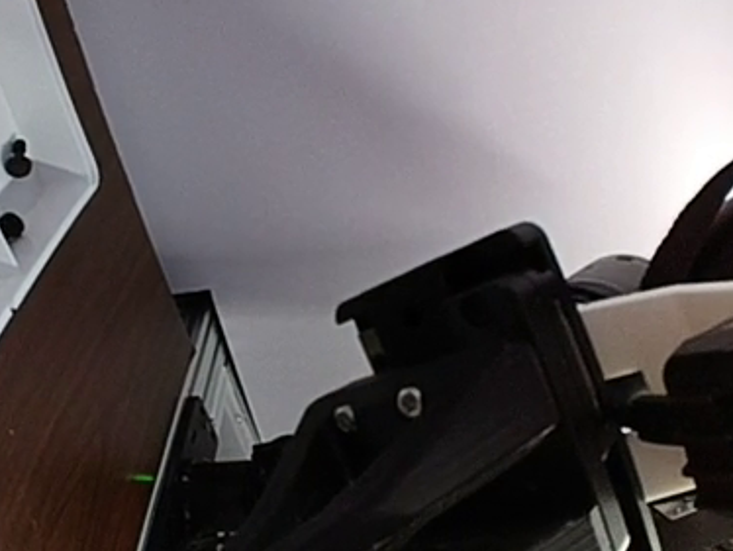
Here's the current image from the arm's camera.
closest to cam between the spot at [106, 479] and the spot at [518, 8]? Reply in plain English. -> Of the spot at [106, 479] and the spot at [518, 8], the camera is closer to the spot at [106, 479].
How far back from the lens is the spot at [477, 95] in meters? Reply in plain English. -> The z-distance from the camera to the spot at [477, 95] is 0.547 metres.
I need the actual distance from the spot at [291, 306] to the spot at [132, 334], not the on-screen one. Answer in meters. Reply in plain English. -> In the real scene, the spot at [291, 306] and the spot at [132, 334] are separated by 0.198 metres, point to point.
